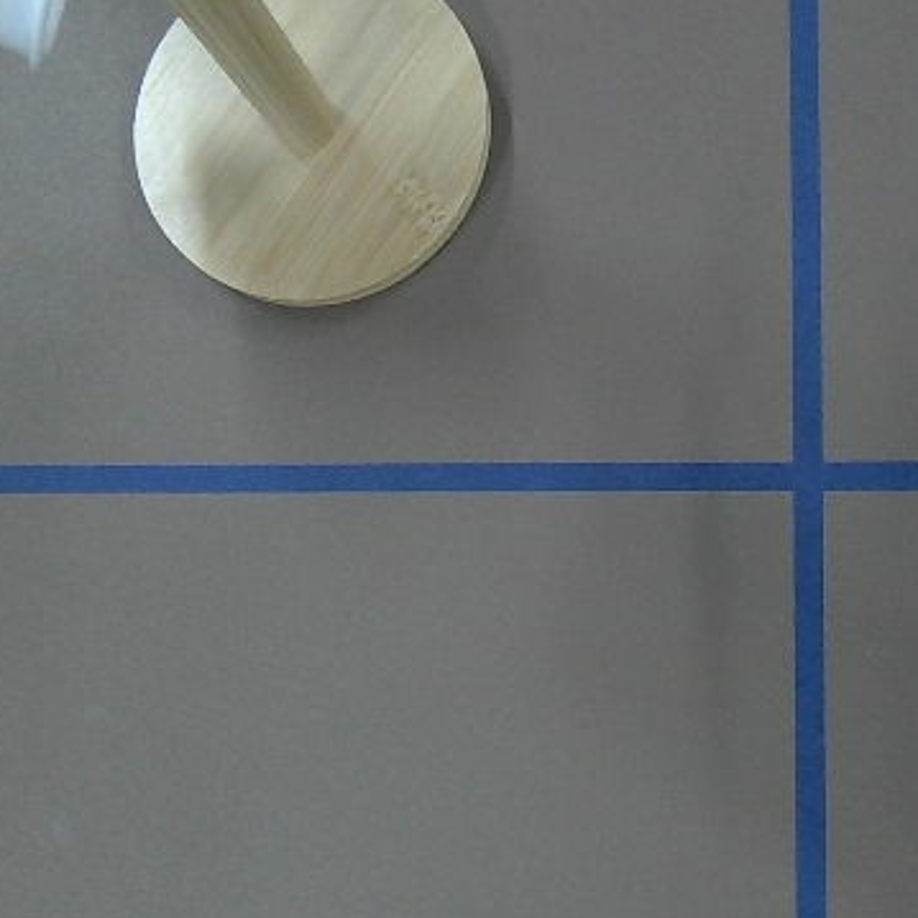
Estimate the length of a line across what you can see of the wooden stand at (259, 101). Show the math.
Physical size ≈ 12.3 cm
Edge pixels: (136, 118), (480, 72)
Size in pixels = √((480 − 136)² + (118 − 72)²) = 347 px
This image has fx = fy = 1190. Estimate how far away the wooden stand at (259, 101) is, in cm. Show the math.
Distance = focal length × physical size / size in pixels = 1190 × 12.3 / 347 = 42.2 cm
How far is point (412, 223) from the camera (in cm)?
40.7
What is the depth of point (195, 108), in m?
0.416
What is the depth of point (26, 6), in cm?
29.2
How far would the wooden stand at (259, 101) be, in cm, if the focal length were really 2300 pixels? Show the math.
Distance = focal length × physical size / size in pixels = 2300 × 12.3 / 347 = 81.5 cm
